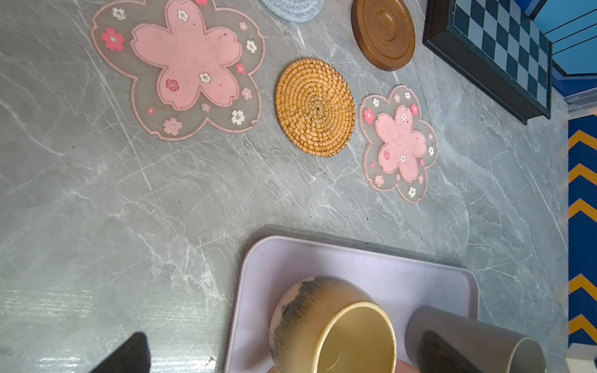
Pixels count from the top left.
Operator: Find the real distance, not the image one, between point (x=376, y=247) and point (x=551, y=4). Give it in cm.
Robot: Approx. 53.9 centimetres.
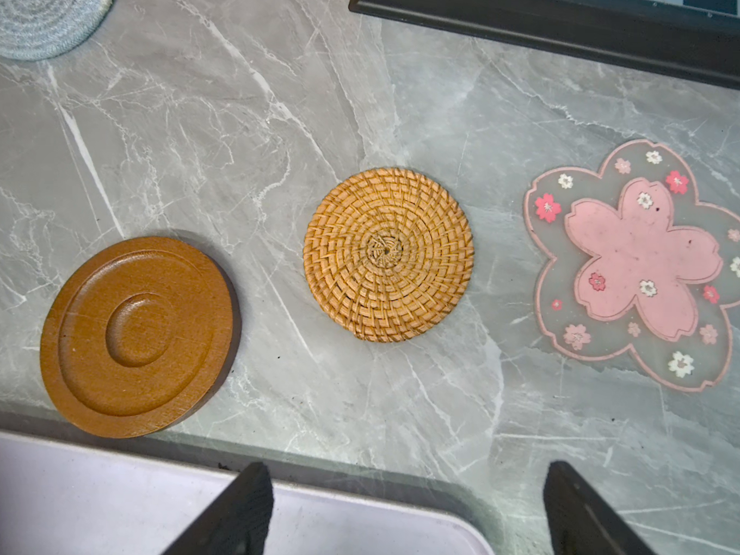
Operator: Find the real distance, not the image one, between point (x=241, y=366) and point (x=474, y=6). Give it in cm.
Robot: Approx. 27.8 centimetres.
